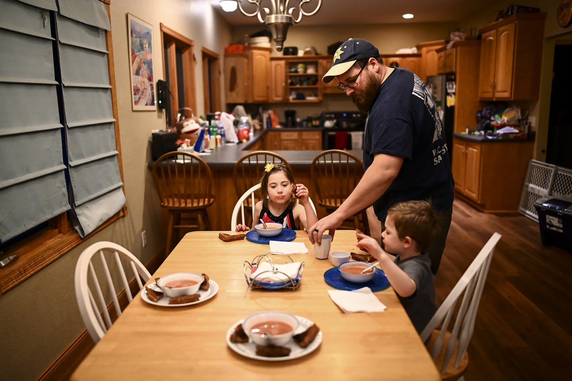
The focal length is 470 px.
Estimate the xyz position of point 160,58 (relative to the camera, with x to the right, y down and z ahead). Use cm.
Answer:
(-107, -112, 399)

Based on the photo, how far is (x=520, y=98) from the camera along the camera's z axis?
522 centimetres

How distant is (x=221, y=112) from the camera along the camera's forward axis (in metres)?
7.06

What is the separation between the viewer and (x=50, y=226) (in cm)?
244

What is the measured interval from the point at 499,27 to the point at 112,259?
4.95 m

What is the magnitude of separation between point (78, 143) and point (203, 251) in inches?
44.9

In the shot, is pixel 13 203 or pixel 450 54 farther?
pixel 450 54

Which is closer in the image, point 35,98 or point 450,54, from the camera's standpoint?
point 35,98

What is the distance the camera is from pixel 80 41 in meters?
2.55

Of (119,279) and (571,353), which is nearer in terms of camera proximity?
(571,353)

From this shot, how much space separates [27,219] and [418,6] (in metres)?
6.16

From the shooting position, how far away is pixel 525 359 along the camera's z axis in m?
2.39

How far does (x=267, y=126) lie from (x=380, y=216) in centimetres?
614

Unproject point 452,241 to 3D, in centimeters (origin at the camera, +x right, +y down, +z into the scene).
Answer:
(156, 47, 441)

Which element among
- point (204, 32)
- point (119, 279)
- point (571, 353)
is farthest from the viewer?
point (204, 32)

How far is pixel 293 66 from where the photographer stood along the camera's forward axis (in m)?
8.25

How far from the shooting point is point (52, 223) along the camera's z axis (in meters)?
2.44

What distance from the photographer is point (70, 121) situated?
2.44 metres

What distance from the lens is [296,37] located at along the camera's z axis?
8.26m

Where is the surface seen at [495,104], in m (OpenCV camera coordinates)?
(2.71, -1.11, 6.11)

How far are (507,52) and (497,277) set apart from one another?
299 cm

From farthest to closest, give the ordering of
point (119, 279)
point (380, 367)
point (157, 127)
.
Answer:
point (157, 127)
point (119, 279)
point (380, 367)

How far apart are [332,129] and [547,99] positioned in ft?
11.5
